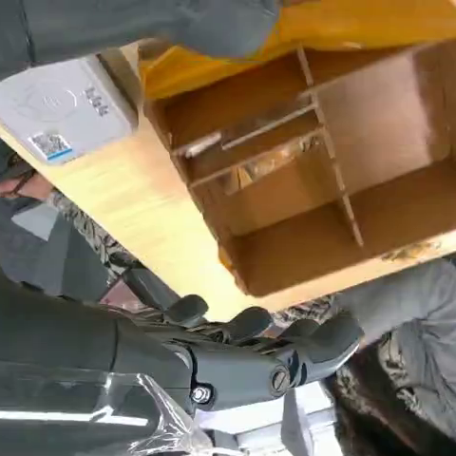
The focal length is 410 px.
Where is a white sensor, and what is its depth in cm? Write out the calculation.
Pixel: (63, 106)
Opposite edges: (10, 133), (114, 85)
Span in pixels = √((114 − 10)² + (133 − 85)²) = 115 px
Actual span ≈ 8.3 cm
Depth = focal length × actual span / span in pixels = 410 × 8.3 / 115 = 29.6 cm
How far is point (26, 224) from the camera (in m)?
1.444
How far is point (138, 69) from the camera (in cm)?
30.5
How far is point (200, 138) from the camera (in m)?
0.265
